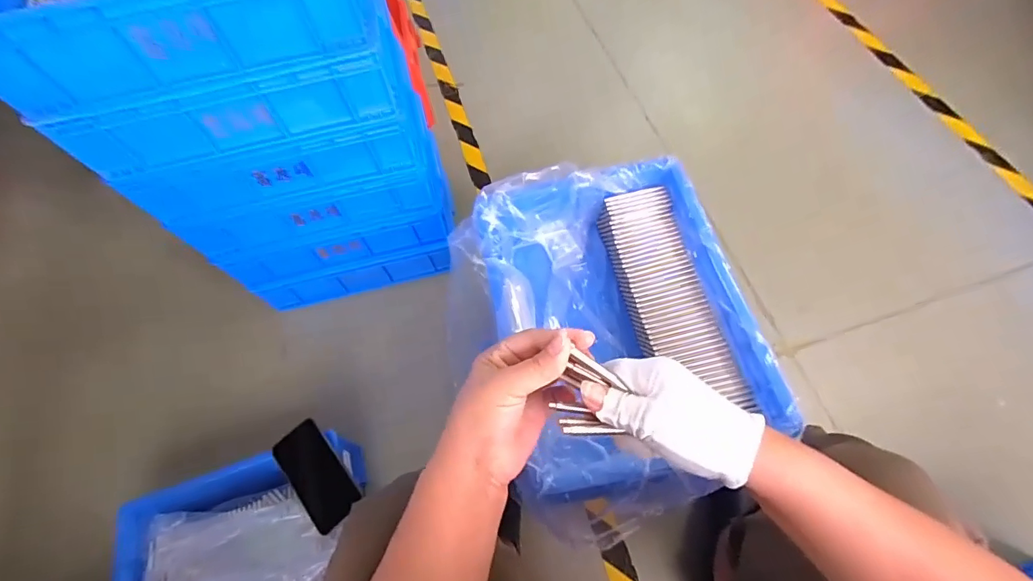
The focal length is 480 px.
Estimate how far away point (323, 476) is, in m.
0.709
